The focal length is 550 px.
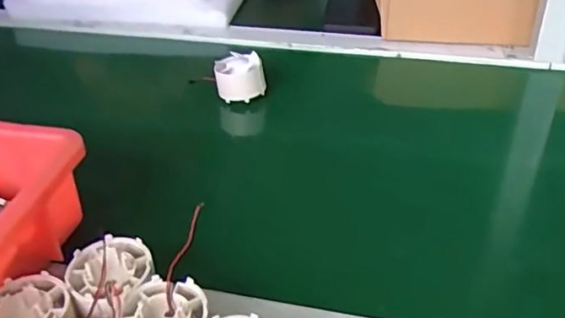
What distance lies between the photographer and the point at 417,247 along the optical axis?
50.0 cm

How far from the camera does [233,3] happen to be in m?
0.774

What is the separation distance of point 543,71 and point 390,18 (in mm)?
195

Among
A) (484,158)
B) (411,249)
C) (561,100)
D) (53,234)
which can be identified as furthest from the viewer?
(484,158)

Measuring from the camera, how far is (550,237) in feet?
2.583

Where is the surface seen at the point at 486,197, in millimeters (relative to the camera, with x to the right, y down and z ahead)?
(286, 54, 773)

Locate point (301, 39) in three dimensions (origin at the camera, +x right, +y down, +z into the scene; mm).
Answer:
(25, -158, 723)

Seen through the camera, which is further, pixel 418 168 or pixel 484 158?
pixel 484 158

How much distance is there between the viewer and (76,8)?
758mm

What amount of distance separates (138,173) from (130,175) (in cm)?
2.3

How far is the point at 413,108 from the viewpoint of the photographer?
2.438 ft

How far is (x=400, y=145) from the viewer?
0.761 metres

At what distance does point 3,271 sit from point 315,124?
458mm

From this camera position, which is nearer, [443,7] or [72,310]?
[72,310]

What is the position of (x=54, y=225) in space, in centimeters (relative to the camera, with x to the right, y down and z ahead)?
(-15.9, 4.6, 38.9)

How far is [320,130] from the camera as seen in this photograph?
2.430 ft

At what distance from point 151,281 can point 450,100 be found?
1.669 feet

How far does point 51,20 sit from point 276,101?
1.073 feet

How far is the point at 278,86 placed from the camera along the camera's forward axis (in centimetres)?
70.0

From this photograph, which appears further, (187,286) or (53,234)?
(53,234)

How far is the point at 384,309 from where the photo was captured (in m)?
0.503

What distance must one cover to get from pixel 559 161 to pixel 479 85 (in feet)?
0.531

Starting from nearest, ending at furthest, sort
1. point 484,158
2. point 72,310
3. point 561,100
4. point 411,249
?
point 72,310
point 411,249
point 561,100
point 484,158
